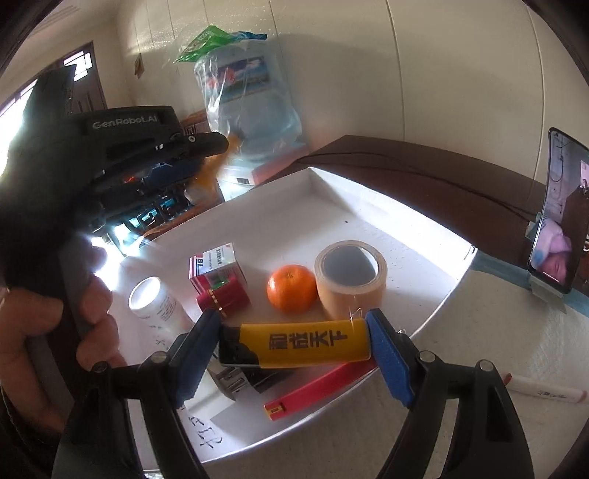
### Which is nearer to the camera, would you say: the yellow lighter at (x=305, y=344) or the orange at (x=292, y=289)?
the yellow lighter

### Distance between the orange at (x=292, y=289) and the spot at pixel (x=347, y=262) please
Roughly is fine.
4 centimeters

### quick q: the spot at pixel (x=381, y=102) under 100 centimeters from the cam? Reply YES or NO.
YES

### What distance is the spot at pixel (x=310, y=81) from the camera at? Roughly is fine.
57 centimeters

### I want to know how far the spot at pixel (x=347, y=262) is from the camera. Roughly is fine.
15 centimeters

